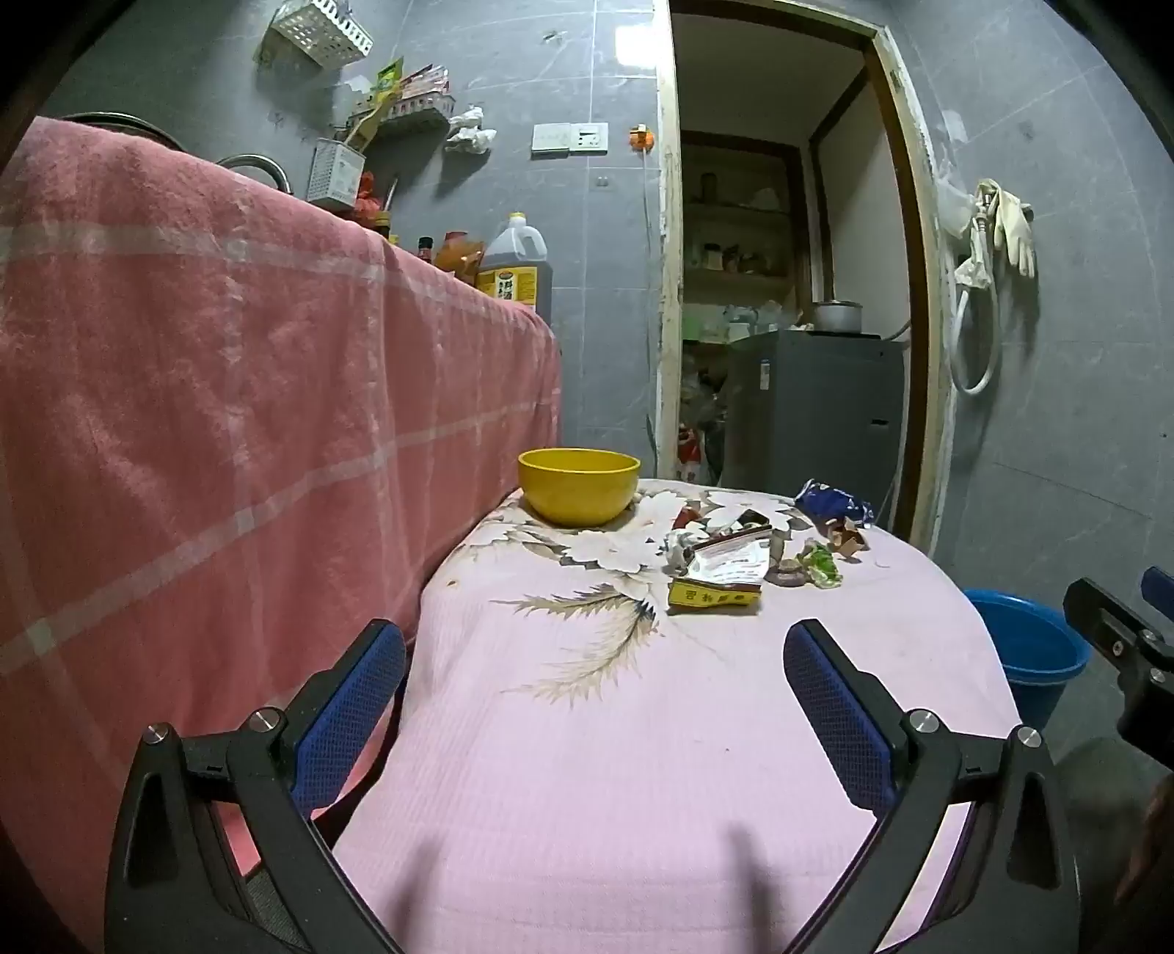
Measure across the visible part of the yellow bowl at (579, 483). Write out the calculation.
True size: about 12.4 cm
Edge pixels: (520, 485), (635, 491)
Size in the image = sqrt((635 - 520)^2 + (491 - 485)^2) = 115 px
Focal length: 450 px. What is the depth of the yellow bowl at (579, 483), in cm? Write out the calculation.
Depth = focal length * true size / size in the image = 450 * 12.4 / 115 = 48.5 cm
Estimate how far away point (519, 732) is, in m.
0.185
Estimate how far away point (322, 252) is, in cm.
16.2
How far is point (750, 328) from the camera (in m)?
2.041
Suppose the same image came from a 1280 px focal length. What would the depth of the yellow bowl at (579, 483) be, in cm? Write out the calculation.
Depth = focal length * true size / size in the image = 1280 * 12.4 / 115 = 138.0 cm
